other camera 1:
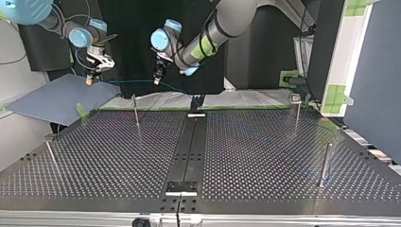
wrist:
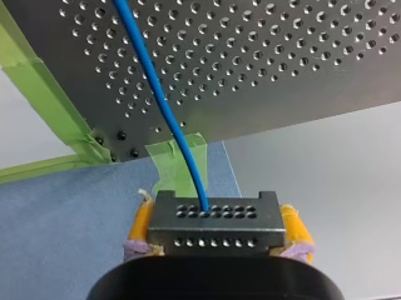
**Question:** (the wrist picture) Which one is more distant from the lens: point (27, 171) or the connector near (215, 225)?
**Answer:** Point (27, 171) is farther.

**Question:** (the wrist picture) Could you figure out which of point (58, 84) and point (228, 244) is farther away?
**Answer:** point (58, 84)

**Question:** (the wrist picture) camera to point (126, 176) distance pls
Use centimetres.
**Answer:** 54.2 cm or so.

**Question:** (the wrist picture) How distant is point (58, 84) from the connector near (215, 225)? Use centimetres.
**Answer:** It comes to 32.6 cm.

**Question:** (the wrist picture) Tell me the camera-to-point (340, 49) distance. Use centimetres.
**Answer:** Looks like 34.8 cm.

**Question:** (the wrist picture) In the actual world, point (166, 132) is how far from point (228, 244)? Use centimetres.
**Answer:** It's about 32.8 cm.

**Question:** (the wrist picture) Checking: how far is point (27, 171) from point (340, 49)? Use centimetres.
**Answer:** About 40.6 cm.

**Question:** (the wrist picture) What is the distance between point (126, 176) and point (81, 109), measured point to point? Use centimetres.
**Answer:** Somewhere around 15.6 cm.

